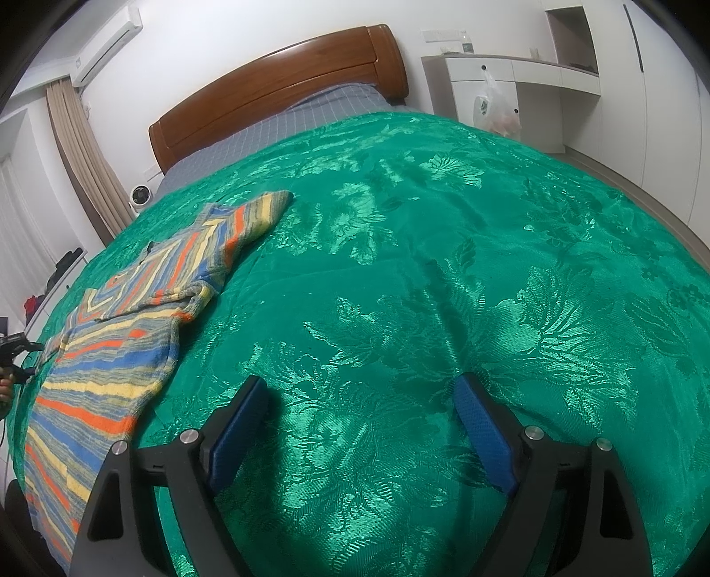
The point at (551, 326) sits 0.092 metres from the camera.
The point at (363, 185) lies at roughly 0.248 metres from the camera.
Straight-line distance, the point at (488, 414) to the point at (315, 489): 0.063 metres.
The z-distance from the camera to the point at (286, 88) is 1.221 metres.
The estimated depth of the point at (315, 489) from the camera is 0.079 metres.
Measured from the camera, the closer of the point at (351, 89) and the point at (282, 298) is the point at (282, 298).
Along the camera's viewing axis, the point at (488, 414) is 0.071 metres out.
